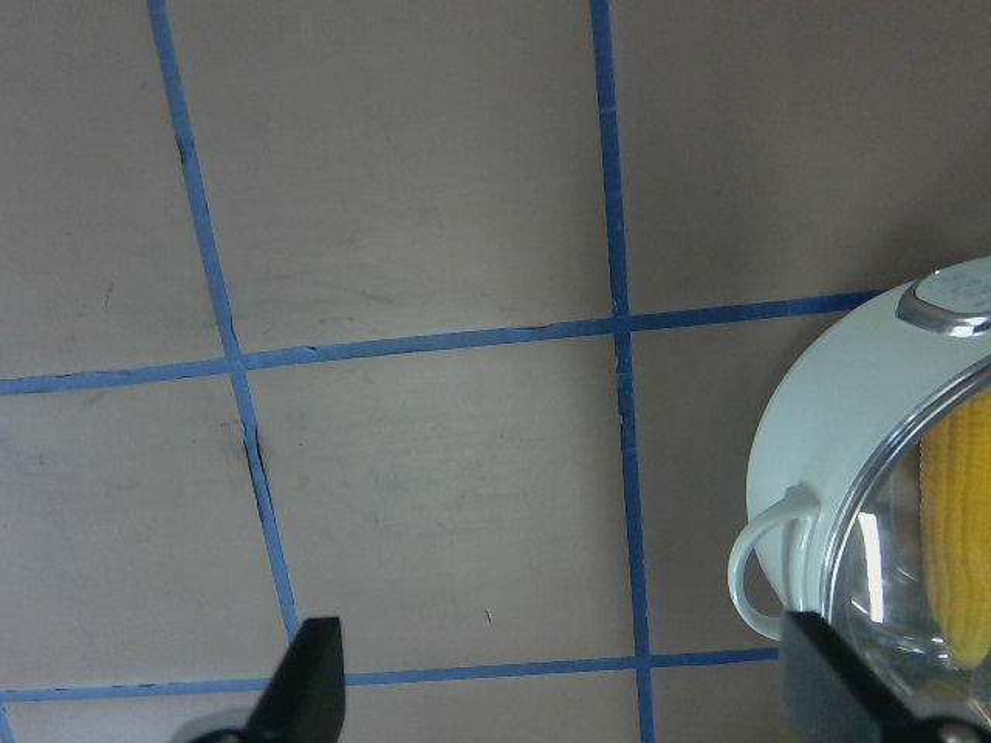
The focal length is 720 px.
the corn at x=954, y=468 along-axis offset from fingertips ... 19.0 cm.
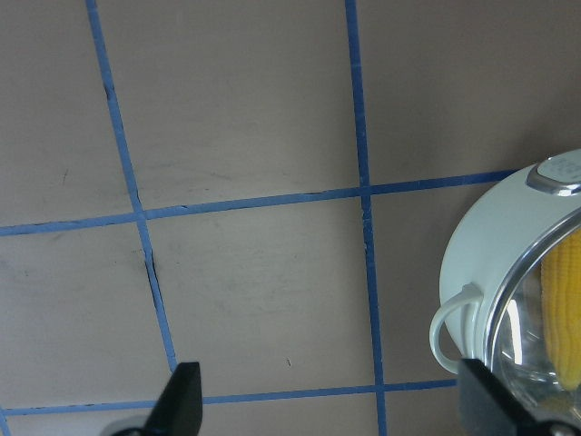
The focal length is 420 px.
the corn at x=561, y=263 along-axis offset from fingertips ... 19.0 cm.
